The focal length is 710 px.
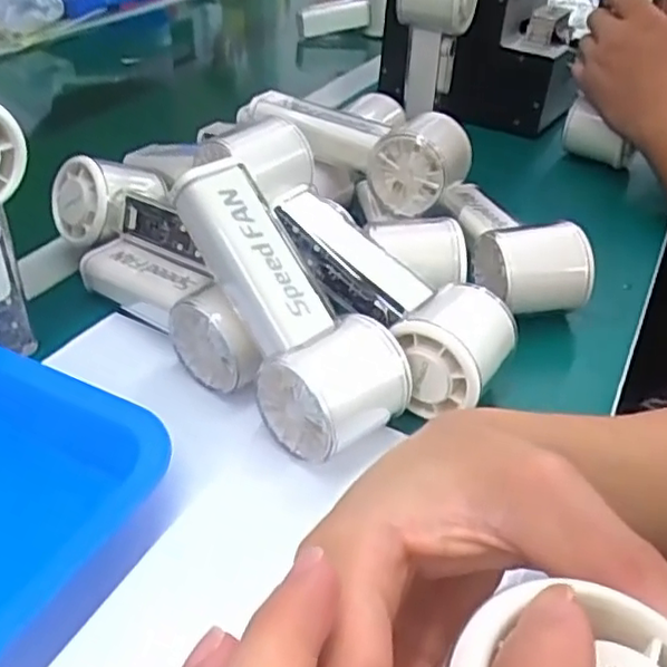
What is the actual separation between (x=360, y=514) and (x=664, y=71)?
518 mm

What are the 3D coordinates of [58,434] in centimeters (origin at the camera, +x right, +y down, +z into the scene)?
(-12.9, 4.7, 33.3)

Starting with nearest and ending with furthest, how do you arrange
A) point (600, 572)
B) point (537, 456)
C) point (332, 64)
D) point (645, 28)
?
point (600, 572) < point (537, 456) < point (645, 28) < point (332, 64)

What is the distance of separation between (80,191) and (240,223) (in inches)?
6.39

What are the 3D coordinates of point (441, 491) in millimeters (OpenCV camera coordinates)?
(27, 40, 180)

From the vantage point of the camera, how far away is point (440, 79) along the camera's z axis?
675 mm

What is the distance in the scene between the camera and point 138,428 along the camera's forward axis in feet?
1.064

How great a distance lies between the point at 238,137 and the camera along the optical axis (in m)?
0.431

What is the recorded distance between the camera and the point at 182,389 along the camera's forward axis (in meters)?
0.391

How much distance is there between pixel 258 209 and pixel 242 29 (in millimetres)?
1157

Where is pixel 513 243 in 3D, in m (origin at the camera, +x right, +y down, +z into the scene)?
(0.110, -0.055, 0.432)

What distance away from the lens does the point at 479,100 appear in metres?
0.688

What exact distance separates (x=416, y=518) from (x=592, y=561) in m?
0.041

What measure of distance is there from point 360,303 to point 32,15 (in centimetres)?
79.9

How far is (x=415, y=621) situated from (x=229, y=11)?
1.354 meters

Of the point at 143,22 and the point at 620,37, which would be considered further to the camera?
the point at 143,22

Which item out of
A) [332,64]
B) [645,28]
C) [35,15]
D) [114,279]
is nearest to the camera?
[114,279]

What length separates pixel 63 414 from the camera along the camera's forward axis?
13.21 inches

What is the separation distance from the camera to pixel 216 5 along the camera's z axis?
1.329 meters

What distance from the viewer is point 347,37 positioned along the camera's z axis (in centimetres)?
98.6

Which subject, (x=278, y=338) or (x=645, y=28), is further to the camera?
(x=645, y=28)

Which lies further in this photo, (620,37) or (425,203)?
(620,37)

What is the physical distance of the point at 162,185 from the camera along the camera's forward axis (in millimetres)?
480
